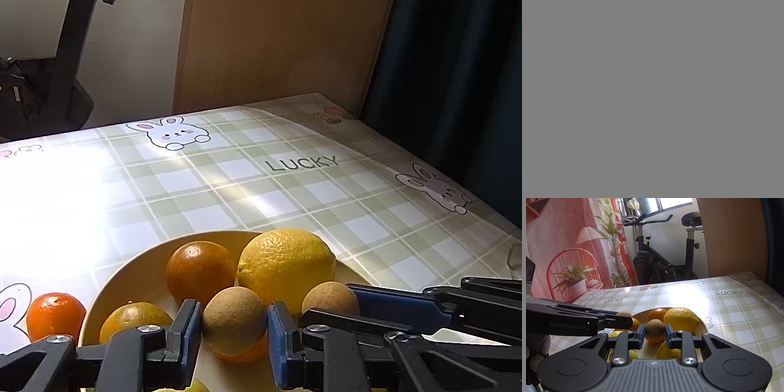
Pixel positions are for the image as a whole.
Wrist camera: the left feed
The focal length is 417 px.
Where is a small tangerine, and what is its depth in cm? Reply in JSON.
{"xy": [55, 315], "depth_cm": 20.5}
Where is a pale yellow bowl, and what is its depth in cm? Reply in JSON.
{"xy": [135, 275], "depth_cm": 24.9}
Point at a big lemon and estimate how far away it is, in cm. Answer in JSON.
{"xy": [286, 263], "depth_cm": 23.5}
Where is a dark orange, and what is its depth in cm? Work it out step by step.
Location: (200, 271)
Opposite edges: (170, 292), (228, 250)
Apparent size = √((228 − 170)² + (292 − 250)²) = 72 px
Actual size ≈ 4.4 cm
Depth = focal length × actual size ÷ apparent size = 417 × 4.4 ÷ 72 = 25.5 cm
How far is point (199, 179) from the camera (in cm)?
38.5
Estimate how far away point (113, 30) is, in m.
1.159
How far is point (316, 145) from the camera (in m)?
0.481
